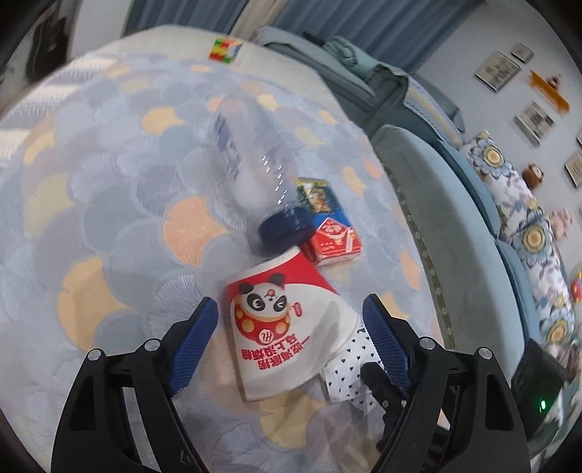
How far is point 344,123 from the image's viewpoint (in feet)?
1.45

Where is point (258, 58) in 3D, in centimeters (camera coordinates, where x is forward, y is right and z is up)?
(50.3, -10.1, 54.9)

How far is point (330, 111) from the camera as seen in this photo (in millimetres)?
446

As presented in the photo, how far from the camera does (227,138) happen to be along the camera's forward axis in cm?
17.0

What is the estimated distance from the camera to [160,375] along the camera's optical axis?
56 mm

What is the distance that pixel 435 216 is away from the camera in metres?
0.74

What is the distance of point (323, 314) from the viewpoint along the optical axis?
4.90 inches

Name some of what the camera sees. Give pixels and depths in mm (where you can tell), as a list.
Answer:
- red card box (333, 236): 195 mm
- heart-print wrapper (349, 374): 146 mm
- patterned bench (109, 218): 119 mm
- clear bottle (251, 160)
- crushed panda paper cup (287, 327): 112 mm

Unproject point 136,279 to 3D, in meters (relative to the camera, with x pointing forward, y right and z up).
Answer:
(0.114, -0.096, -0.024)

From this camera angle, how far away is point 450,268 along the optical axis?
0.66 metres

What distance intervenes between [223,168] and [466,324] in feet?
2.79

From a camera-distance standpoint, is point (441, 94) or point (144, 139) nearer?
point (144, 139)

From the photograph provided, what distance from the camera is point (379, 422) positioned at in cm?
13.6

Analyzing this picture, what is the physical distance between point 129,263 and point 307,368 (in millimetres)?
127

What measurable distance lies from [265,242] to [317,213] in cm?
6.5

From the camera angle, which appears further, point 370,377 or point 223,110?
point 223,110

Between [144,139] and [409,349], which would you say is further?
[144,139]

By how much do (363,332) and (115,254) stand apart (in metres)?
0.20
